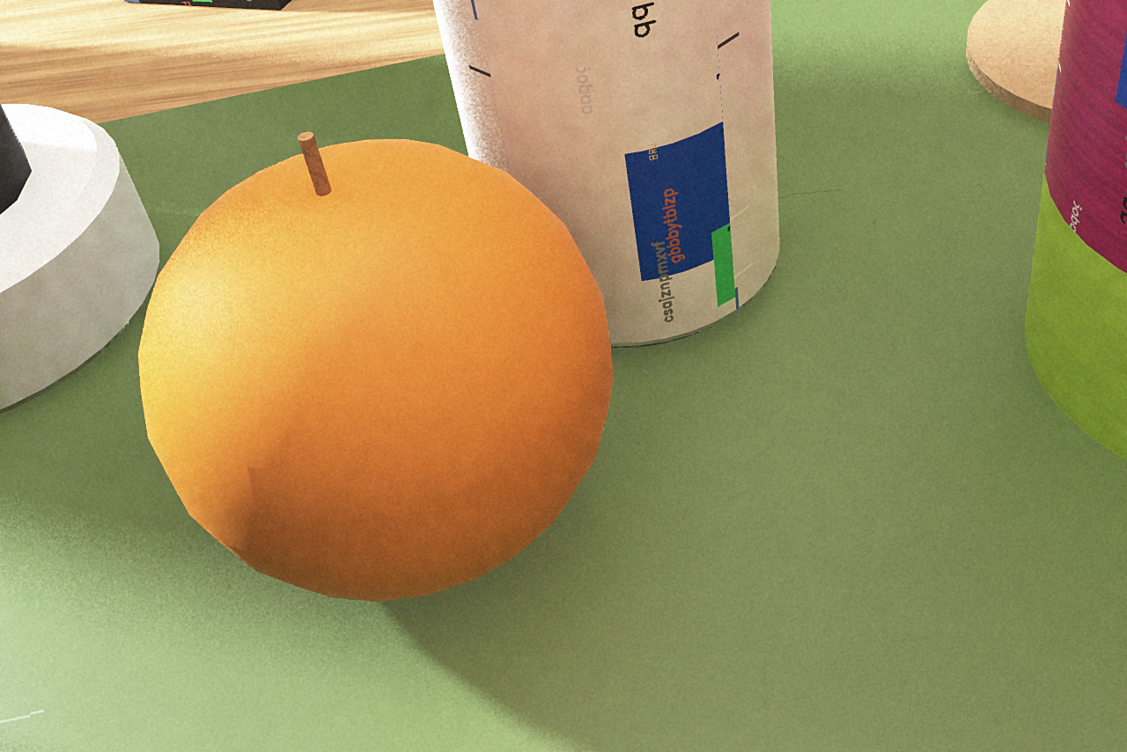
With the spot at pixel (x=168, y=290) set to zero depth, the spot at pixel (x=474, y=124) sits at 0.050 meters.
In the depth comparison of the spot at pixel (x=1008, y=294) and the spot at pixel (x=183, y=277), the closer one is the spot at pixel (x=183, y=277).
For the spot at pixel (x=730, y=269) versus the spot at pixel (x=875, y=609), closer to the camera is the spot at pixel (x=875, y=609).
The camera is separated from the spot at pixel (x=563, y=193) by 0.245 meters.
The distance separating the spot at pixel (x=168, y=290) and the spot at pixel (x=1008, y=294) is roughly 0.173 meters.
